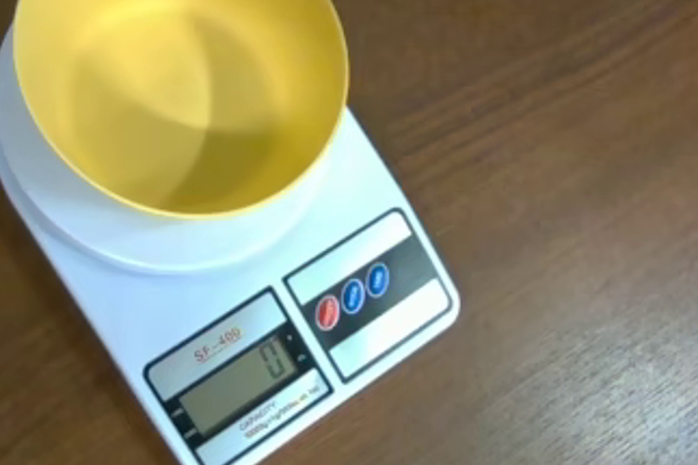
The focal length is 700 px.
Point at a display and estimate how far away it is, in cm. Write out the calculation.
Location: (260, 366)
Edge pixels: (189, 417), (286, 351)
Span in pixels = sqrt((286 - 189)**2 + (417 - 351)**2) = 117 px
Physical span ~ 5.1 cm
Depth = focal length * physical span / span in pixels = 700 * 5.1 / 117 = 30.5 cm
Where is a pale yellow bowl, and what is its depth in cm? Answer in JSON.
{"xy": [184, 65], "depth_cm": 29.3}
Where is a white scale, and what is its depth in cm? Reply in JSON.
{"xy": [256, 308], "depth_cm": 30.9}
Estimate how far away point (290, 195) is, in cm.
29.9
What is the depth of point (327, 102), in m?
0.271
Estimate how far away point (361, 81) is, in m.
0.357
